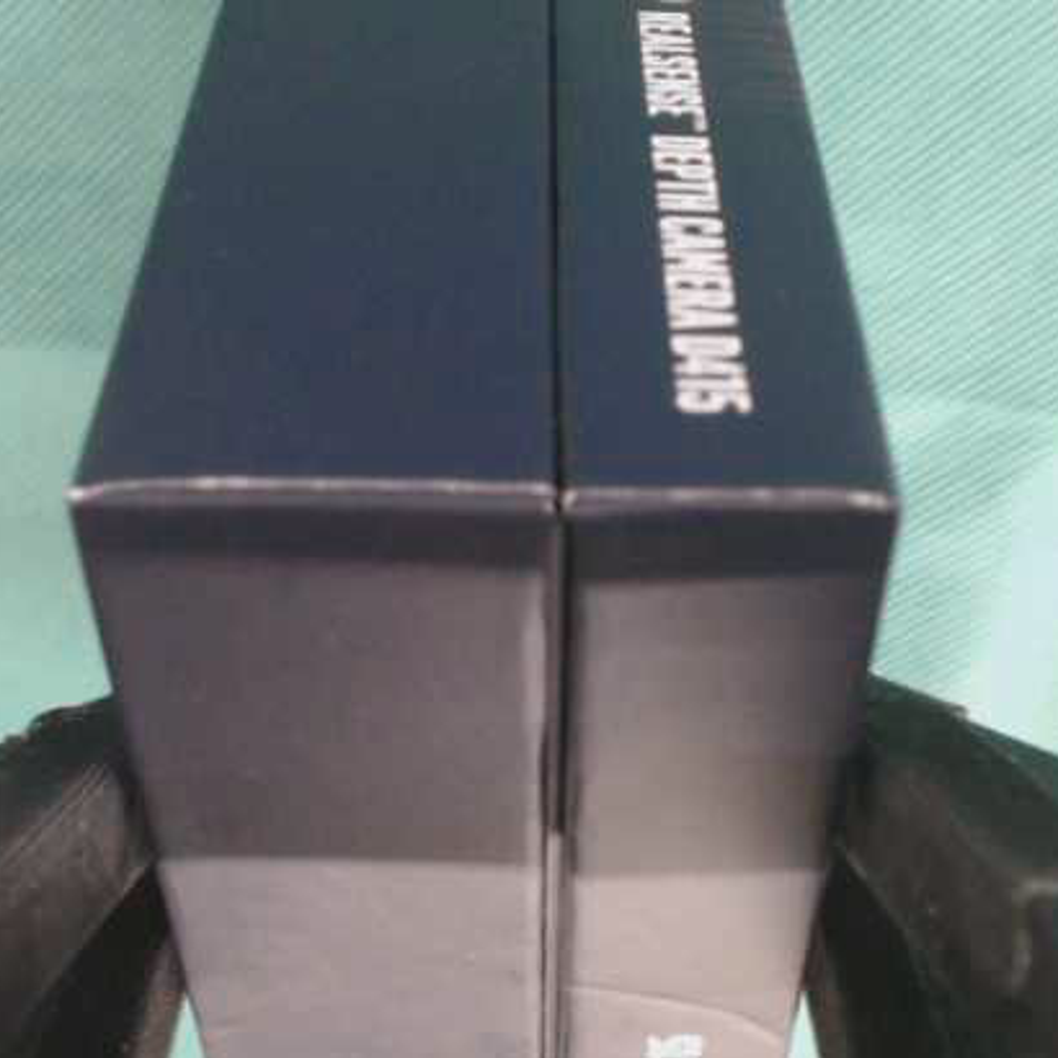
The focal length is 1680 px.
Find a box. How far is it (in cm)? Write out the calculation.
Location: (478, 594)
Opposite edges: (91, 596), (881, 596)
Size in pixels = 881 − 91 = 790 px
True size ≈ 4.8 cm
Distance = focal length × true size / size in pixels = 1680 × 4.8 / 790 = 10.2 cm
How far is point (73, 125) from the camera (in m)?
0.21
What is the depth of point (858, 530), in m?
0.10
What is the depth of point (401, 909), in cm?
12.6
